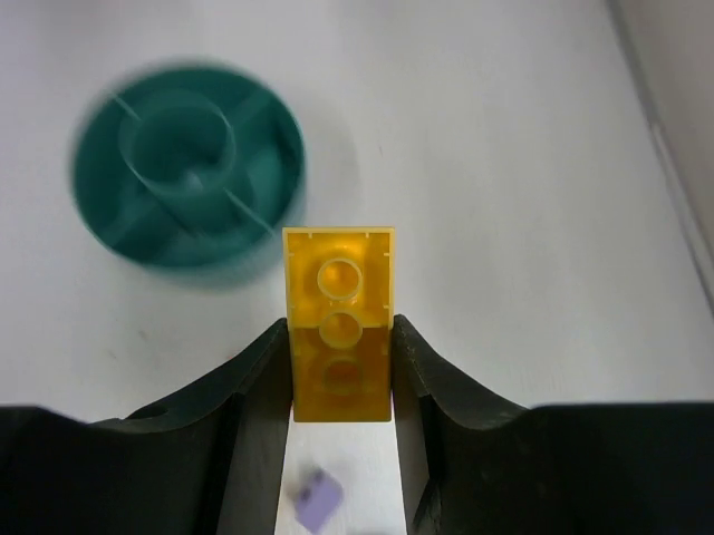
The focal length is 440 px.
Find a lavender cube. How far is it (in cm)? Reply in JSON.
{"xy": [318, 501], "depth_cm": 29.9}
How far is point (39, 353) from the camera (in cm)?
33.0
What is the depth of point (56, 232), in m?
0.351
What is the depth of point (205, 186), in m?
0.259
